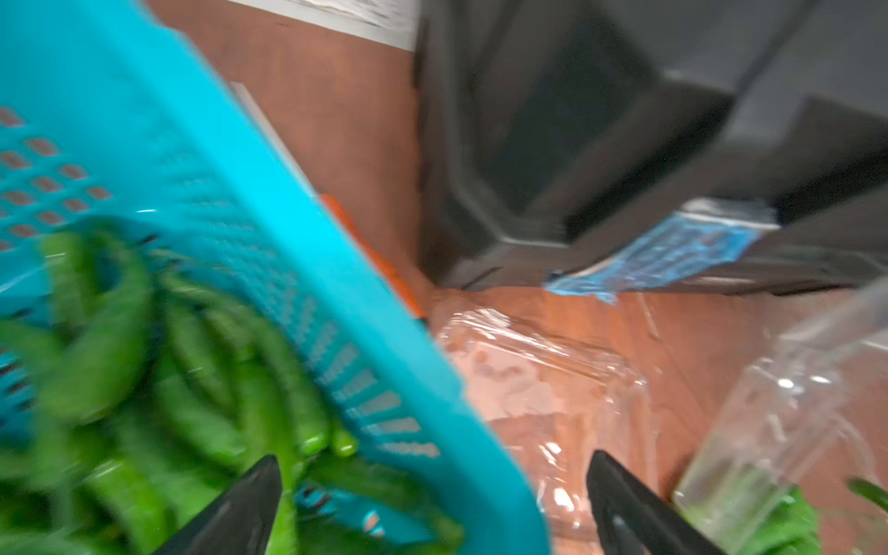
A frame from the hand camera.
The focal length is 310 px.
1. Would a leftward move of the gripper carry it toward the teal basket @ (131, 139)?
Yes.
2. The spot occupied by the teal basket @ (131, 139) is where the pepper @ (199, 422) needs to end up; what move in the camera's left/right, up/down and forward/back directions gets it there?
Left: 0.023 meters / up: 0.108 meters / back: 0.005 meters.
